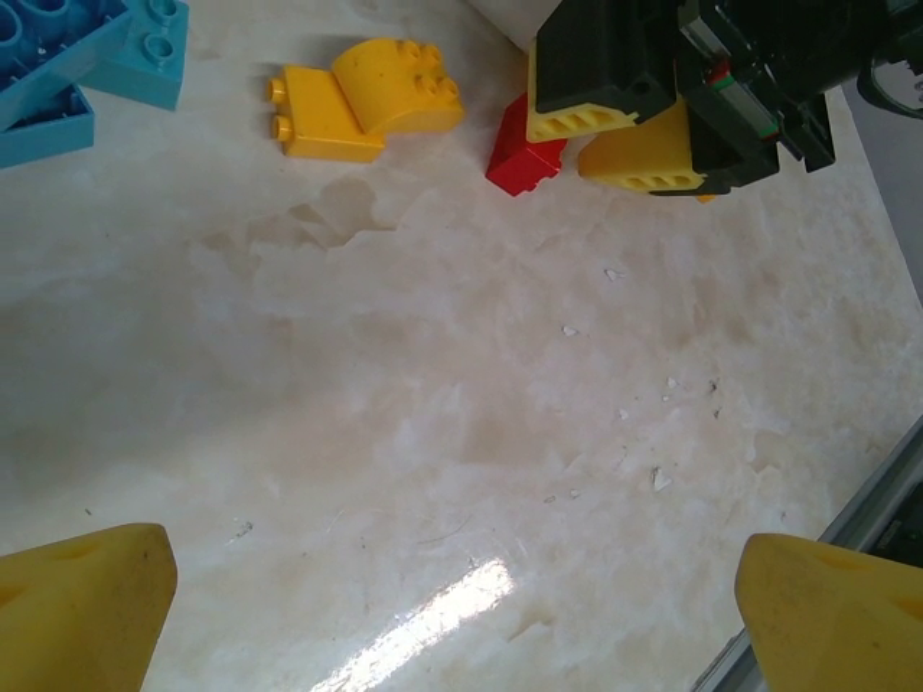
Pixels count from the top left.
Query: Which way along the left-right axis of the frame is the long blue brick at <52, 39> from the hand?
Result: Left.
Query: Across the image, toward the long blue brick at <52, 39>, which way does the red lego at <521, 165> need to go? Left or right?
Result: Left.
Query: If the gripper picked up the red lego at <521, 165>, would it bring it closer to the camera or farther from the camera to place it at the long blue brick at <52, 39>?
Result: Closer.
